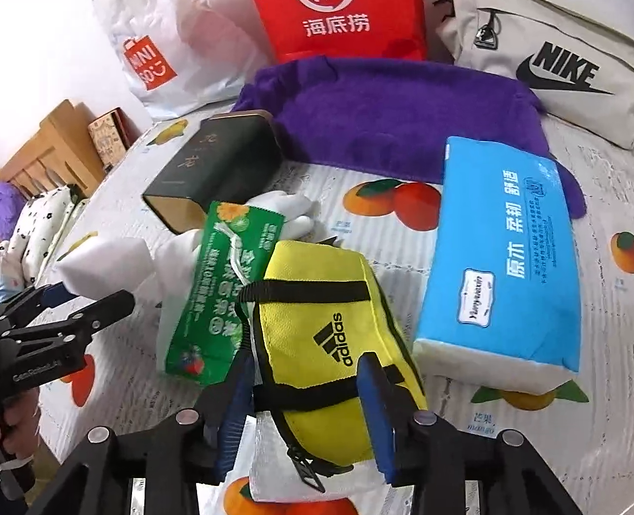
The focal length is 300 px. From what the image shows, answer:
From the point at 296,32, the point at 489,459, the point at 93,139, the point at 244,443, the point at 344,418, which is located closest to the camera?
the point at 489,459

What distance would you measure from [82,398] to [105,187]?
34.6 cm

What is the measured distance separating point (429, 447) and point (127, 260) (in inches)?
8.47

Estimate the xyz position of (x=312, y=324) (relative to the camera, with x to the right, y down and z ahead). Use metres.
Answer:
(-0.002, 0.029, 0.128)

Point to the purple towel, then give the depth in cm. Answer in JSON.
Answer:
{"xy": [398, 111], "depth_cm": 31.5}

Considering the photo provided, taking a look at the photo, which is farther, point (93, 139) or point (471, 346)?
point (93, 139)

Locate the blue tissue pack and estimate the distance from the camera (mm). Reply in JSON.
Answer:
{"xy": [502, 263], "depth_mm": 128}

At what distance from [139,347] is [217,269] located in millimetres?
109

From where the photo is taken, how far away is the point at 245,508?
0.131 metres

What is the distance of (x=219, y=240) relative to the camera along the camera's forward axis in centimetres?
19.5

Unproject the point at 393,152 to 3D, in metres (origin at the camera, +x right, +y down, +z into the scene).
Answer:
(0.064, -0.089, 0.239)

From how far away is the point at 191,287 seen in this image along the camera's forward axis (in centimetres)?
18.4

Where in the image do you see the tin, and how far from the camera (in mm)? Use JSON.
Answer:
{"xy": [211, 170], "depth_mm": 220}

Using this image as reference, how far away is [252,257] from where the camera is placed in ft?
0.636

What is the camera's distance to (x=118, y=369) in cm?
20.4

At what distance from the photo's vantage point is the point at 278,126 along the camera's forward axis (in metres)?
0.272

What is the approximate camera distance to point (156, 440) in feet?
0.193

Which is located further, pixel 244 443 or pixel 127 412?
pixel 127 412

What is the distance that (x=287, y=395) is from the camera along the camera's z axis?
10.8 cm

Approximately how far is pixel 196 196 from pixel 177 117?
1.223 ft
